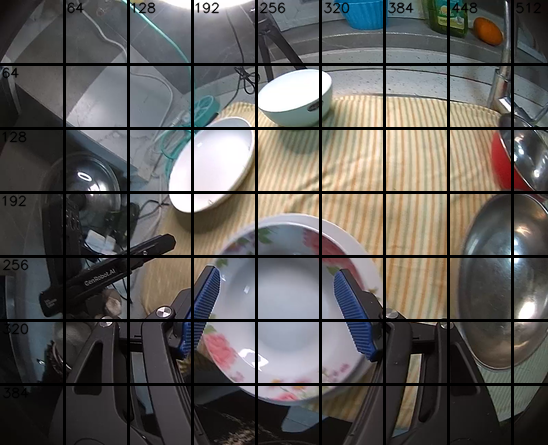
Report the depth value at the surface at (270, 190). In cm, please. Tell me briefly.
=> Roughly 26.0 centimetres.
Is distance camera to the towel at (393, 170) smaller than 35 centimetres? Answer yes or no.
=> Yes
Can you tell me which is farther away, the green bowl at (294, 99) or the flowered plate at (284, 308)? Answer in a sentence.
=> The green bowl sits farther back.
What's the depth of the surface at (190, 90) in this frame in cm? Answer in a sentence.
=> Its depth is about 51.0 centimetres.
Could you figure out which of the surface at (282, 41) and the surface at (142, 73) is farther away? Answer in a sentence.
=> The surface at (142, 73) is deeper.
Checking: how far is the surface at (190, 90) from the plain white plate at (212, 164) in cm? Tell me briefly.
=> Roughly 37.5 centimetres in a straight line.
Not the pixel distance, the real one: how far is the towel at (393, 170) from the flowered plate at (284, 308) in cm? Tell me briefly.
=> About 18.6 centimetres, straight-line.
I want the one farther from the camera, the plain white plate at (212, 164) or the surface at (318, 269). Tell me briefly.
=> The plain white plate at (212, 164), by depth.
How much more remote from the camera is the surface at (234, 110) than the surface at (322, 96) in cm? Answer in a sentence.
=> My estimate is 16.8 centimetres.
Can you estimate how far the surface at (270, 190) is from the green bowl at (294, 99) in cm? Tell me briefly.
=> ~12.0 centimetres
